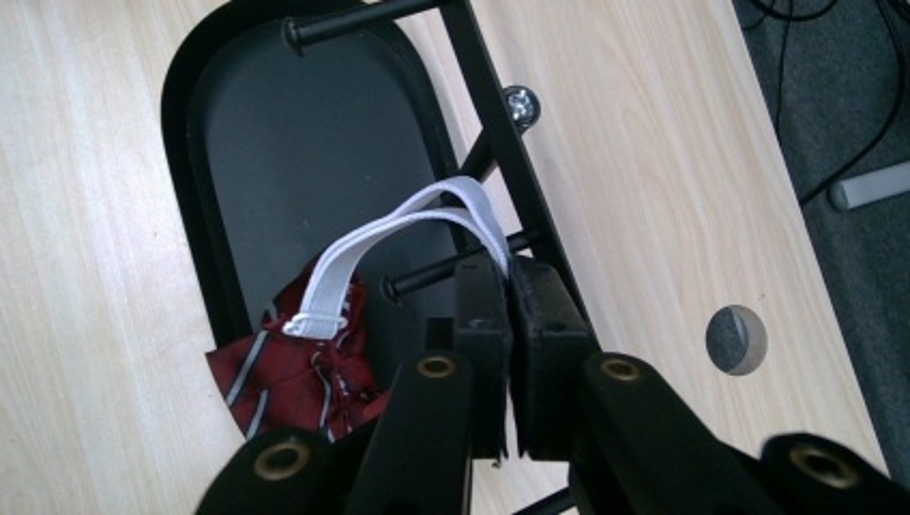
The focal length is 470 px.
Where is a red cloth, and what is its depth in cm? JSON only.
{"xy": [295, 380], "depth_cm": 26.0}
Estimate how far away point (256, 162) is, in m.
0.29
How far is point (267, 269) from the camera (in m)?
0.28
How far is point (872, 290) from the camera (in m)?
1.14
